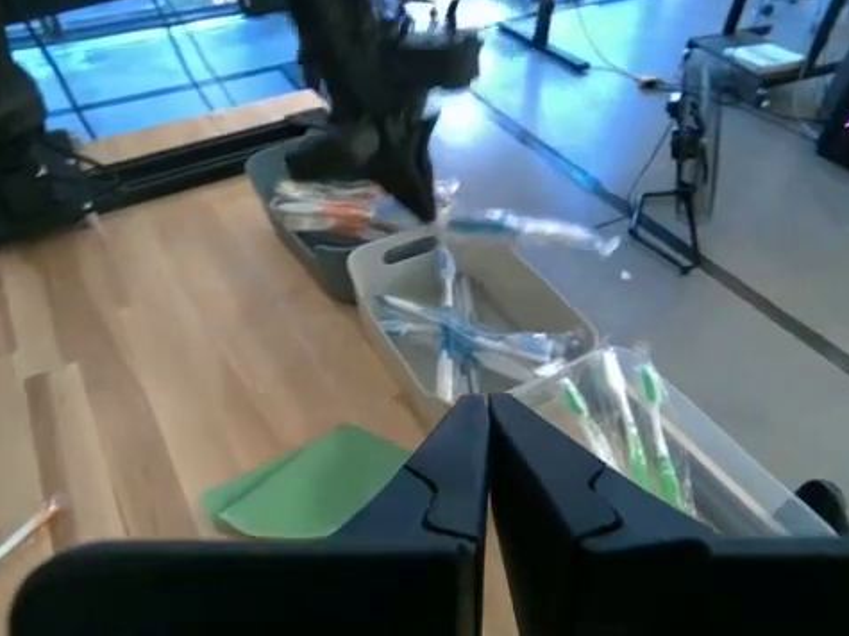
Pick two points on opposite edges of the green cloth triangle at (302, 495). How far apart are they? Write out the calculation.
Physical size ~ 12.9 cm
Edge pixels: (234, 530), (399, 448)
Size in pixels = sqrt((399 - 234)**2 + (530 - 448)**2) = 184 px
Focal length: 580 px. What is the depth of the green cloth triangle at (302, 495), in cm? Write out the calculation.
Depth = focal length * physical size / size in pixels = 580 * 12.9 / 184 = 40.7 cm
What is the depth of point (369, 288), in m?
0.524
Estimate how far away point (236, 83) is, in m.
2.803
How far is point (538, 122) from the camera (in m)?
2.664
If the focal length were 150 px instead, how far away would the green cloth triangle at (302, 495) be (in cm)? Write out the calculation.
Depth = focal length * physical size / size in pixels = 150 * 12.9 / 184 = 10.5 cm
